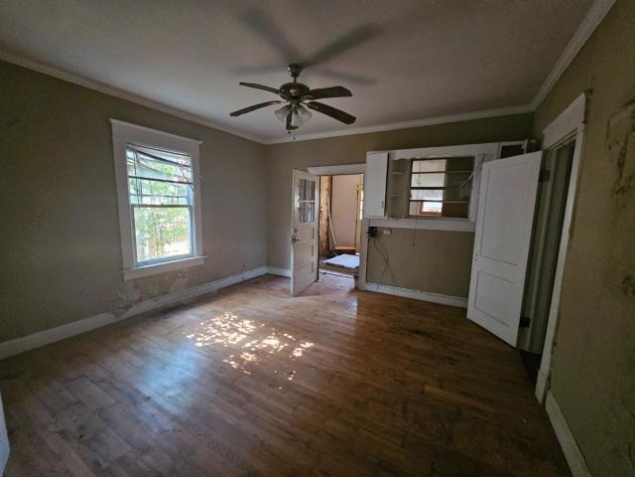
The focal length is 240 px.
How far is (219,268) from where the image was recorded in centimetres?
414

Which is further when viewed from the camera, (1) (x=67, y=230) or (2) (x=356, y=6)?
(1) (x=67, y=230)

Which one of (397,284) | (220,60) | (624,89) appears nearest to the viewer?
(624,89)

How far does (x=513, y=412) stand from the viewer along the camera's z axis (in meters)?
1.70

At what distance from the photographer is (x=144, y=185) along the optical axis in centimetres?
307

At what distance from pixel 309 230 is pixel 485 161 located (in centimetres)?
273

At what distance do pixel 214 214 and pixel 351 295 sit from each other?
261cm

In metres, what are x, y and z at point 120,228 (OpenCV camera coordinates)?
(-2.32, -0.12, 2.85)

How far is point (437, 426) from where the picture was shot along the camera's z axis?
158 centimetres

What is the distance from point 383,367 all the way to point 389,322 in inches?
35.5

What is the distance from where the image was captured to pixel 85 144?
254 cm

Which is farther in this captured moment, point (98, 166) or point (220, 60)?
point (98, 166)

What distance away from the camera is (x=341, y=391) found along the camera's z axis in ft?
6.17

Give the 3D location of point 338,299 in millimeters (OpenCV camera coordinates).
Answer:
(330, 944, 3730)

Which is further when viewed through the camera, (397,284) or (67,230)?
(397,284)

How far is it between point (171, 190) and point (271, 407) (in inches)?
119

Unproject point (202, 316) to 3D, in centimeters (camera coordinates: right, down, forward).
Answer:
(-146, 99, 308)

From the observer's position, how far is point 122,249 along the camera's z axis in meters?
2.88

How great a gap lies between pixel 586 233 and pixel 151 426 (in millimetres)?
2962

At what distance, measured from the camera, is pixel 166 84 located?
2582 mm

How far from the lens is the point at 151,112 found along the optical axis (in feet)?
10.1

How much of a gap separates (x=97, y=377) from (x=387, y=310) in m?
3.10

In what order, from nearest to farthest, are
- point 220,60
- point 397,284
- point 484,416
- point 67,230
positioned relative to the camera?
1. point 484,416
2. point 220,60
3. point 67,230
4. point 397,284
